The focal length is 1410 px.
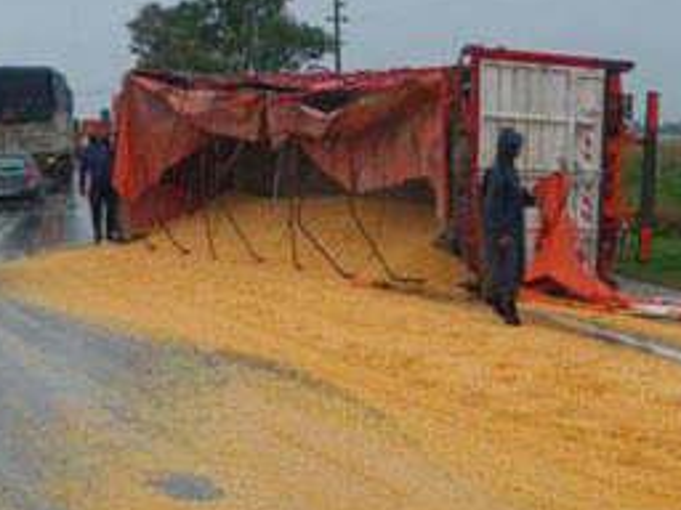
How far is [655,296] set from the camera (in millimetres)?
15802

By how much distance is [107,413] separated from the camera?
897 cm

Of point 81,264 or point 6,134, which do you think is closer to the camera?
point 81,264

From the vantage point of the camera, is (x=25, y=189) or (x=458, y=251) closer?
(x=458, y=251)

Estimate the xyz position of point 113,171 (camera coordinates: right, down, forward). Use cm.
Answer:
(-351, -130, 2269)

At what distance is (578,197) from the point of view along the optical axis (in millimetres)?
16001

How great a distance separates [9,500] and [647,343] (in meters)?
6.07

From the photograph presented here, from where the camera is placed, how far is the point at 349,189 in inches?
697

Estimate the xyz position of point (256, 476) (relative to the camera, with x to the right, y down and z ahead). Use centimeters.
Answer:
(-42, 113, 721)

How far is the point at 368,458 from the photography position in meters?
7.55

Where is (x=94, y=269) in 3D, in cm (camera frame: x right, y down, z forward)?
(-311, 20, 1855)

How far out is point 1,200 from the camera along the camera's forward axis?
120 feet

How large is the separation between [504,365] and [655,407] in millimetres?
1802

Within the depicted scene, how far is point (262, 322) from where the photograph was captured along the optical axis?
42.6ft

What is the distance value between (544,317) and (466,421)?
5.02 meters

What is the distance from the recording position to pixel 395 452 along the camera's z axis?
765 cm

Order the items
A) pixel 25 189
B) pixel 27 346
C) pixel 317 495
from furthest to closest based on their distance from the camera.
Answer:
pixel 25 189, pixel 27 346, pixel 317 495

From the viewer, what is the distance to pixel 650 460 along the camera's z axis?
287 inches

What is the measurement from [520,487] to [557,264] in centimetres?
823

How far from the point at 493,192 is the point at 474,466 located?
6.41m

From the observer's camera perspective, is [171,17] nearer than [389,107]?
No

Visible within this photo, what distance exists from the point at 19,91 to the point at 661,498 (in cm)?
3238

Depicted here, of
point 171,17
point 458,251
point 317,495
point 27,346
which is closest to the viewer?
point 317,495
